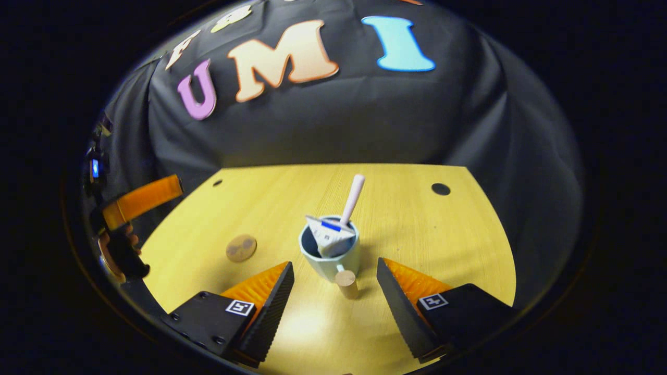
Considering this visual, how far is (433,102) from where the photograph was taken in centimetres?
36.7

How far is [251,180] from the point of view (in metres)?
0.570

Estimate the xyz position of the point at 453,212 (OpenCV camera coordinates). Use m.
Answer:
(0.255, 0.050, 0.288)

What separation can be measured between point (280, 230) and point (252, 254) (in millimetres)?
88

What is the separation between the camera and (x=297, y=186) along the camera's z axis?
19.08 inches

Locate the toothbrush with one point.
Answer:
[353,198]

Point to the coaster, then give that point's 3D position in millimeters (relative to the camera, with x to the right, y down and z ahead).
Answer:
(241,248), at (-203, 140, 306)

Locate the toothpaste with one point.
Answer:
(327, 234)

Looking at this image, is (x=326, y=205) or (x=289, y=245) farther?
(x=326, y=205)

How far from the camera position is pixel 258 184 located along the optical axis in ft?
1.756

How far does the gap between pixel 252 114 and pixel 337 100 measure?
0.947ft

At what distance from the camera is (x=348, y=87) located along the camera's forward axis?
388mm

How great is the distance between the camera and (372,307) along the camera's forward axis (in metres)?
0.177

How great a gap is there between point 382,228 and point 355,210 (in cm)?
8.2

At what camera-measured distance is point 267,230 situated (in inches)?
13.66

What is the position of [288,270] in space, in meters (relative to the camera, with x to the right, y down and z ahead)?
(-0.039, 0.076, 0.126)

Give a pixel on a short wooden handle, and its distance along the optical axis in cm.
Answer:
[345, 281], 14.0 cm

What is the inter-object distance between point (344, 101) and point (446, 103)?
0.322 meters

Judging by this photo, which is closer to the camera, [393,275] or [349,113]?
[393,275]

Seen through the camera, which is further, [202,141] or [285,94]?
[202,141]

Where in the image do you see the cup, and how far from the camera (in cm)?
[329, 256], 18.0 cm

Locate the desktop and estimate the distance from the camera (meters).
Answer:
(443, 234), 0.253 meters

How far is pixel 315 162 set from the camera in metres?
0.575
